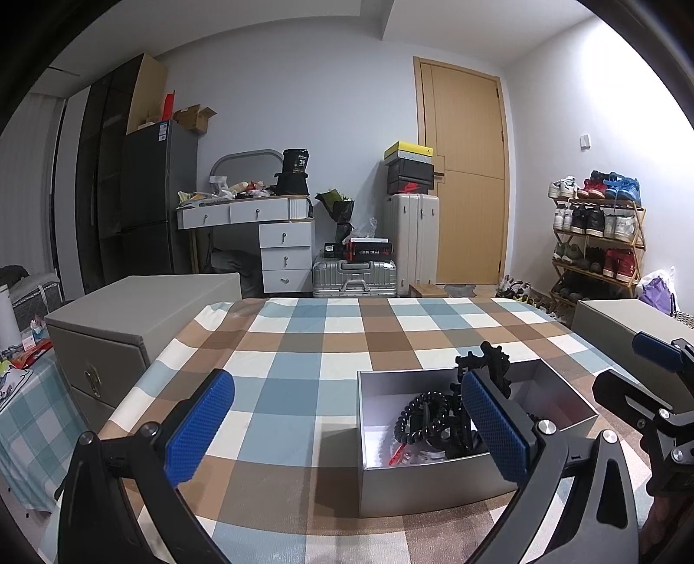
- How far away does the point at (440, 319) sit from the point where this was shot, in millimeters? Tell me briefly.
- Along the camera's viewing axis, the point at (440, 319) is 467 mm out.
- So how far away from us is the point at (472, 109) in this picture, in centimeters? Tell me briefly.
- The depth of the point at (472, 109) is 178.7 cm.
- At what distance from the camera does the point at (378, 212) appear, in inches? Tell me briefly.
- Along the camera's viewing axis, the point at (378, 212) is 81.1 in out.
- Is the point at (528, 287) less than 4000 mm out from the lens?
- yes
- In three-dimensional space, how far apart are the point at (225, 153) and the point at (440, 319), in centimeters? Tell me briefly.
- A string stretched from the point at (225, 153) to the point at (440, 319) would measure 216.5 cm.
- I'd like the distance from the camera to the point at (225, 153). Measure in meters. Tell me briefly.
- From the viewpoint of this photo, the point at (225, 153) is 1.810 m away.
